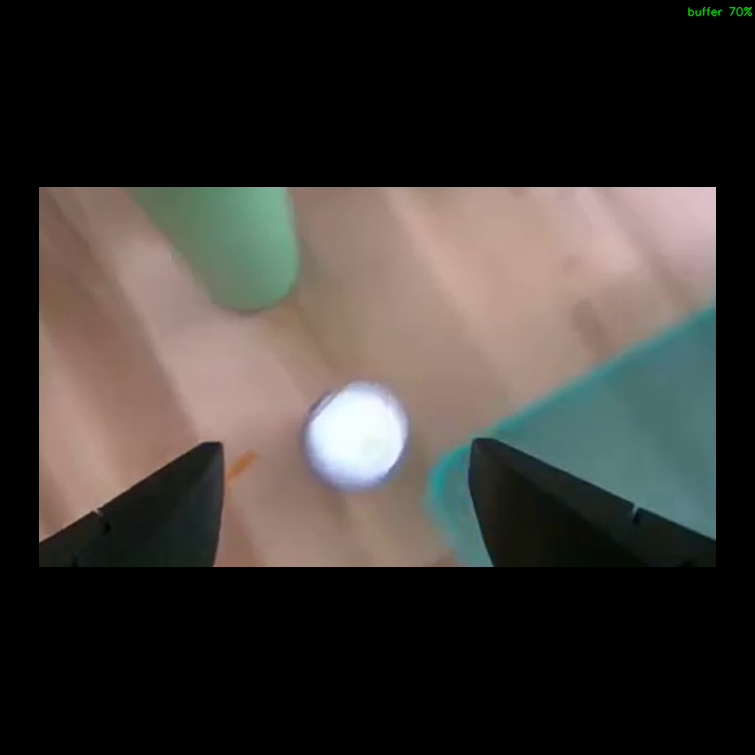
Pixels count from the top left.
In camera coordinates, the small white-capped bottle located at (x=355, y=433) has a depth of 0.15m.
